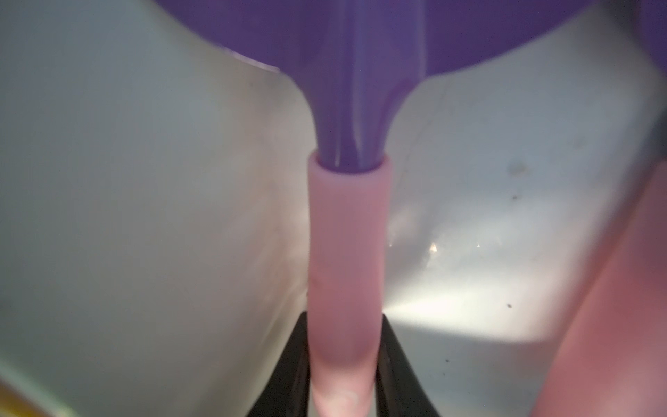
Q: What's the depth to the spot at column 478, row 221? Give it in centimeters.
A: It's 7.2 centimeters away.
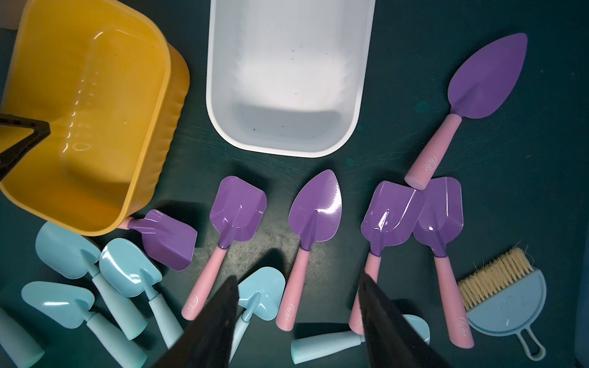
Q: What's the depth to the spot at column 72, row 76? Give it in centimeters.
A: It's 26.3 centimeters away.
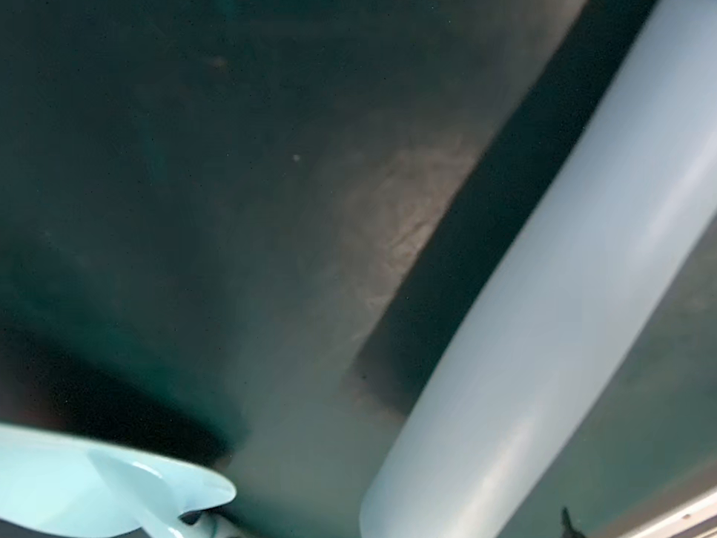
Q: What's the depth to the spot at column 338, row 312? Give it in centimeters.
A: It's 10.1 centimeters away.
